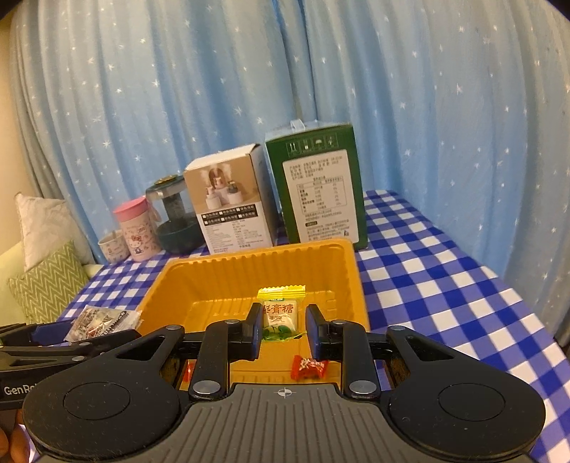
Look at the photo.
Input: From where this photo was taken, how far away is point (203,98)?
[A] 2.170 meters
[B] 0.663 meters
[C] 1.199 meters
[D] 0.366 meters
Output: B
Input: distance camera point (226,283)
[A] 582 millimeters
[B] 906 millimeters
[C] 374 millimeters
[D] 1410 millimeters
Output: C
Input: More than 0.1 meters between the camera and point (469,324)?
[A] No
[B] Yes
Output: B
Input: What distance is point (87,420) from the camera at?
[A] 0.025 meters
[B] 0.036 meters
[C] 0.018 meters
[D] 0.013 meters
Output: B
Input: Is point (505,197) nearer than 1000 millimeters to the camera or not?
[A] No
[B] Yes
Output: B
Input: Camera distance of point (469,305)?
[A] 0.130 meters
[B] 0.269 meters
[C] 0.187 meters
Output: B
